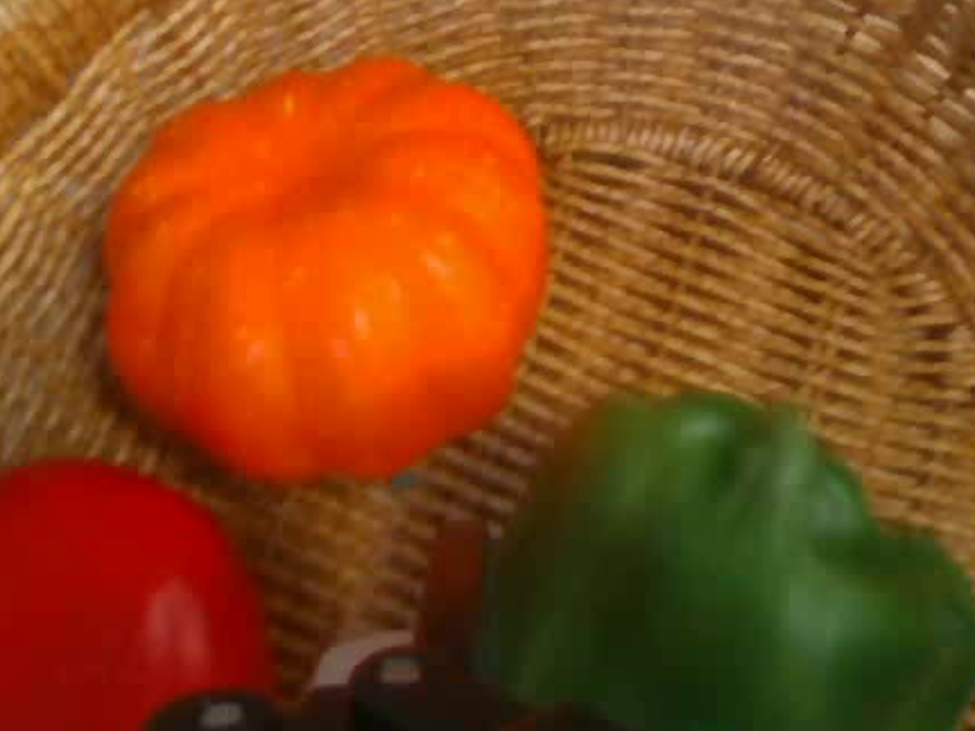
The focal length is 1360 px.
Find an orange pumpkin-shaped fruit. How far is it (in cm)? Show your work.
Location: (329, 268)
Edges: (108, 277), (548, 263)
Span in pixels = √((548 - 108)² + (277 - 263)²) = 440 px
Actual span ≈ 7.4 cm
Distance from the camera = focal length · actual span / span in pixels = 1360 · 7.4 / 440 = 22.9 cm
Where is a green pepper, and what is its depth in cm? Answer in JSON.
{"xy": [727, 580], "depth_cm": 19.1}
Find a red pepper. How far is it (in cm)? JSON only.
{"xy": [30, 675], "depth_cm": 20.0}
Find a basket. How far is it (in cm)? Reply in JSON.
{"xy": [878, 164], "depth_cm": 28.0}
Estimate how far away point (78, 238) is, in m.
0.258
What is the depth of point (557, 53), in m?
0.286
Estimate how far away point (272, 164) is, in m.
0.231
